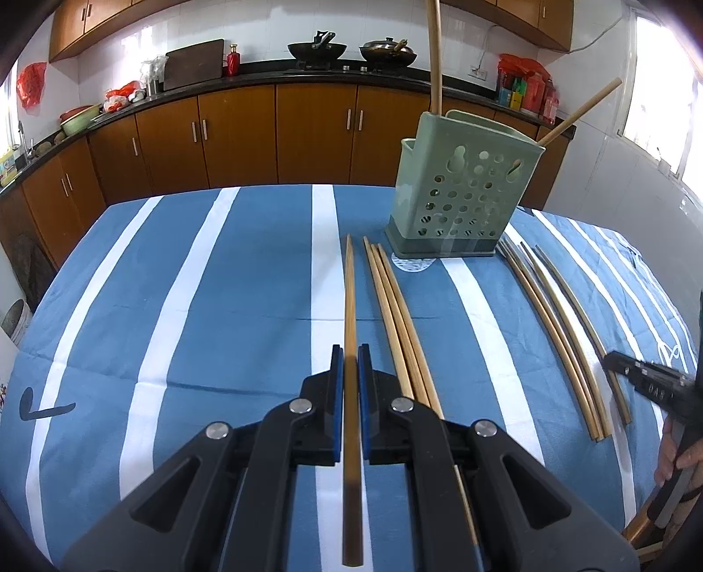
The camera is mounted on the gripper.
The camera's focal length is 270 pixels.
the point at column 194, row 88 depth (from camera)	86.8 cm
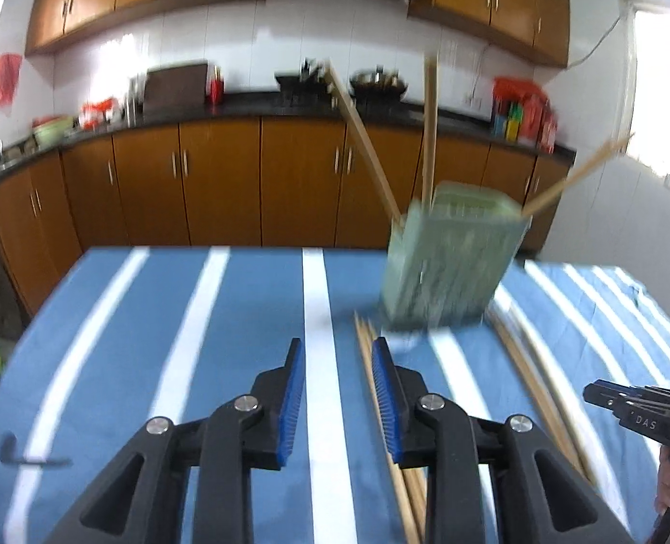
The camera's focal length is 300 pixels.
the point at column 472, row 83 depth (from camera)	161.4 cm
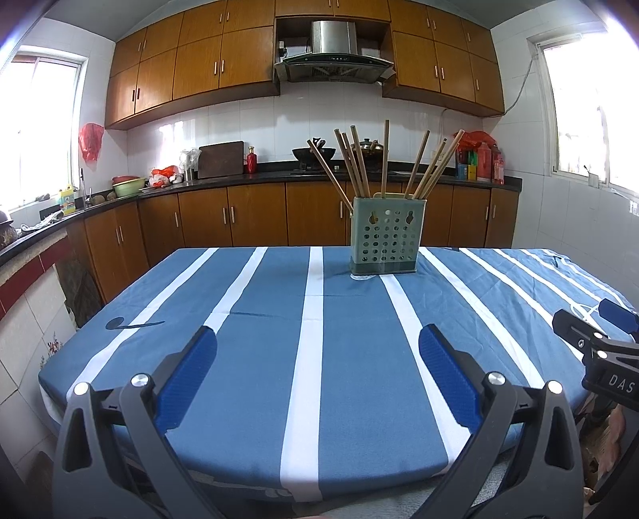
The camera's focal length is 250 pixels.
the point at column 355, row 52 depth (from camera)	135.5 cm
